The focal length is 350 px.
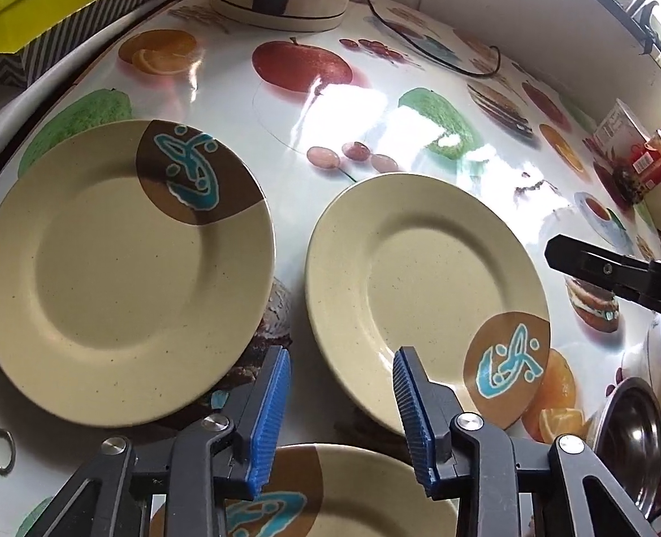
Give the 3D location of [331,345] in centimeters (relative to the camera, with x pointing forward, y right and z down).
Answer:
(13.1, 0.0, 2.9)

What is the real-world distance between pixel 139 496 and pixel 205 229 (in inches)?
4.52

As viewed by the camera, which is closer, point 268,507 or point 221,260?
point 268,507

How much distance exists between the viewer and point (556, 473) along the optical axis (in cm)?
5.7

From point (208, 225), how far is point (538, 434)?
0.22m

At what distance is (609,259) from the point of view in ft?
0.40

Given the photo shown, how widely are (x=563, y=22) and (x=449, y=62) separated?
29.4 centimetres

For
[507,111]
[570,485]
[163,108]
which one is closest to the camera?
[570,485]

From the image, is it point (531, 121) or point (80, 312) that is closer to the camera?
point (80, 312)

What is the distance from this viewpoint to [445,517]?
0.392 feet

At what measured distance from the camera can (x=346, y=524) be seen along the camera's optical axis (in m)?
0.12

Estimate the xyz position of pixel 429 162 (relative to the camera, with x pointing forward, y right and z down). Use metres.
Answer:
(0.233, 0.070, -0.076)

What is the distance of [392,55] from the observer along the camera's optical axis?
0.30 metres

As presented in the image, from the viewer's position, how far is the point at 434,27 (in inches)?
15.31

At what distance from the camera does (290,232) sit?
0.17 metres

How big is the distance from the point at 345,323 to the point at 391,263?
45 mm

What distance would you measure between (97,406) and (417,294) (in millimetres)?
152

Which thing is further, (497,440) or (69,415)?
(69,415)

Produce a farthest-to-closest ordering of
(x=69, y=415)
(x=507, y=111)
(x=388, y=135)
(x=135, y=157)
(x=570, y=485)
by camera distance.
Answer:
(x=507, y=111), (x=388, y=135), (x=135, y=157), (x=69, y=415), (x=570, y=485)

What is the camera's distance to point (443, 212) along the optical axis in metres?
0.19

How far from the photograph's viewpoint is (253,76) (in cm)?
22.0

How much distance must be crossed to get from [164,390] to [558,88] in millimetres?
701

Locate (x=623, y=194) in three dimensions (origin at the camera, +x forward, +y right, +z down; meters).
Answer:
(0.364, 0.426, -0.109)
